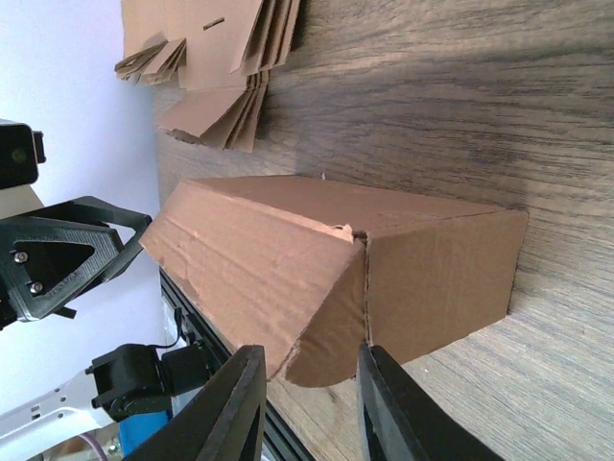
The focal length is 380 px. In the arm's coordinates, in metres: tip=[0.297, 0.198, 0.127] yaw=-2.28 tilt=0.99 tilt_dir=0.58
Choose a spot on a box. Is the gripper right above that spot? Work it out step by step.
Box: at (305, 268)
Spot straight below the gripper: (535, 280)
Gap right in the image: about -0.022 m
Gap up in the image: about 0.018 m
Image right, in the arm's axes = (cos(yaw), sin(yaw)) = (cos(-2.28), sin(-2.28)) = (-0.651, -0.759)
Image up, in the arm's axes = (-sin(yaw), cos(yaw)) = (0.759, -0.651)
Move = gap right * image right + gap up * image up = -0.022 * (-0.651, -0.759) + 0.018 * (0.759, -0.651) = (0.028, 0.005) m
Target = tip + move = (0.297, 0.198) + (0.028, 0.005) = (0.325, 0.203) m
Length of the move = sqrt(0.028^2 + 0.005^2) = 0.028 m
Lined up (within 0.02 m)? 0.028 >= 0.02, so no
